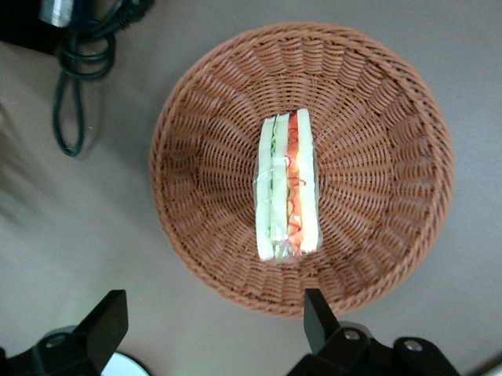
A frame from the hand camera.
Operator: After a top-bottom mirror of this image, would the part of the basket near 376,157 sit in the left or right half?
Robot: right
Operator: To blur out the part of the basket near 376,157 for privacy, which half of the image can stay sharp, left or right?
Robot: left
